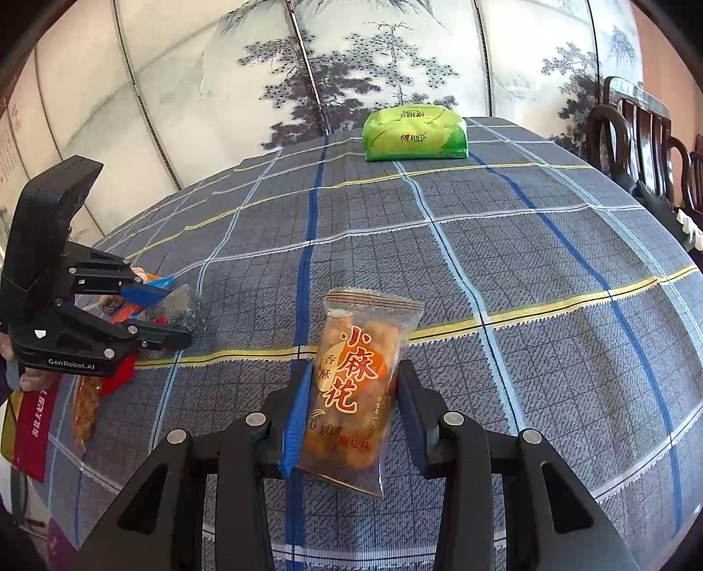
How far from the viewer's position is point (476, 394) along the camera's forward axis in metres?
0.112

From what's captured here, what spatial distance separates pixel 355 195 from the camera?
265 mm

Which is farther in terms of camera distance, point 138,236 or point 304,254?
point 138,236

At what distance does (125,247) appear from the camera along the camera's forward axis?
40.0 cm

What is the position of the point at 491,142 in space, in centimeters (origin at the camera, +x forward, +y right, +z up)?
(32.5, 21.2, 23.7)

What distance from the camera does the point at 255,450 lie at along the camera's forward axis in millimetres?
64

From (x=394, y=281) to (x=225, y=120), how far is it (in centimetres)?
70.3

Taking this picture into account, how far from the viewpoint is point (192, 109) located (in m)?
0.505

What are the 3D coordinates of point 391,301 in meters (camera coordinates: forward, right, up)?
(0.138, 0.020, -0.002)

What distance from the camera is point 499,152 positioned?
11.61 inches

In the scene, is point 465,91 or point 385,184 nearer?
point 385,184

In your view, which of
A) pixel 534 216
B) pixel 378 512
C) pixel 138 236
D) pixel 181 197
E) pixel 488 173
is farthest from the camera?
pixel 181 197

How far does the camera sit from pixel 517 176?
0.791 ft

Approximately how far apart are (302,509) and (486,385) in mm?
103

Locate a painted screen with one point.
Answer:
[308, 66]

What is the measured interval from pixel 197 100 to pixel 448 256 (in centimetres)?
76.4

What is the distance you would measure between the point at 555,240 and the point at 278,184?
1.115 ft

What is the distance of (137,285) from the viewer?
0.542ft
